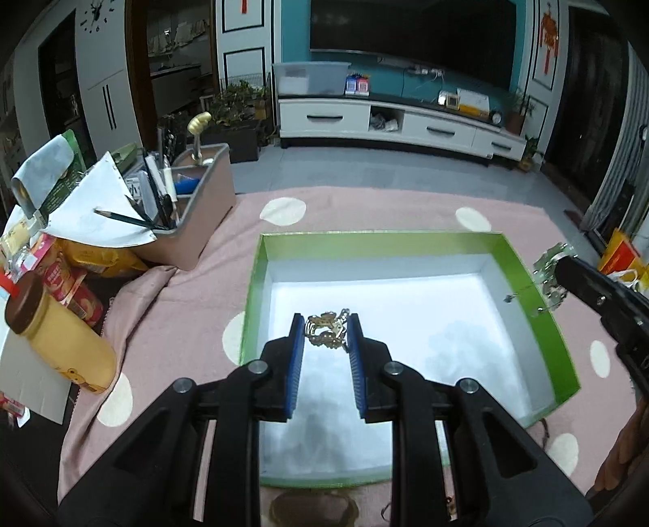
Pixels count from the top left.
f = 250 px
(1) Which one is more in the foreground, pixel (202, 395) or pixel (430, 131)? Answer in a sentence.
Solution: Pixel (202, 395) is the nearer one.
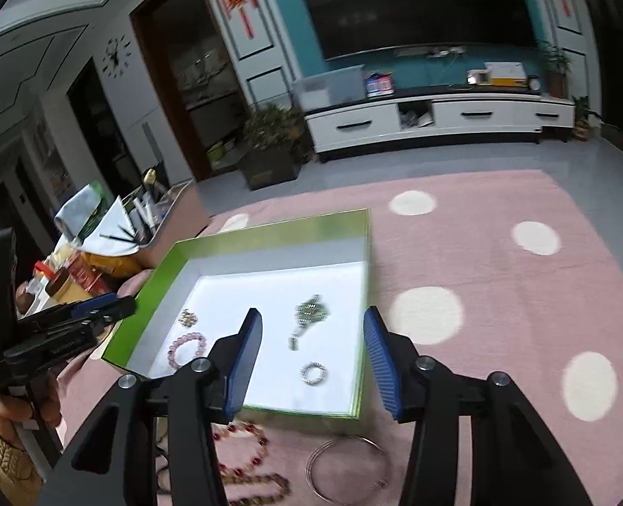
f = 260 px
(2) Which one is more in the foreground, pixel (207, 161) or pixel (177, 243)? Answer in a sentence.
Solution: Pixel (177, 243) is the nearer one.
